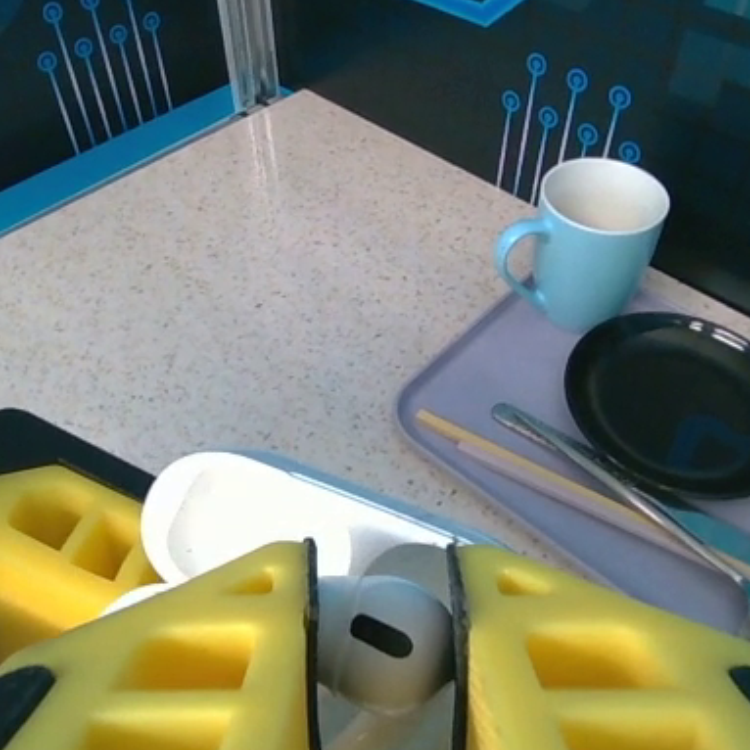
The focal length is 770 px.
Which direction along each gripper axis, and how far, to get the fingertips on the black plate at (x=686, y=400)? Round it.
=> Move the gripper 8 inches to the right, 8 inches down and 14 inches forward.
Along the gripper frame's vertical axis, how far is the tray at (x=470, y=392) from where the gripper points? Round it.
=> The up/down offset of the tray at (x=470, y=392) from the tool axis, in the gripper frame, is 8 inches down.
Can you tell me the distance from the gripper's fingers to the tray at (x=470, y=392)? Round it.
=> I'd put it at 17 inches.
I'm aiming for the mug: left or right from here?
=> Confirmed: right.
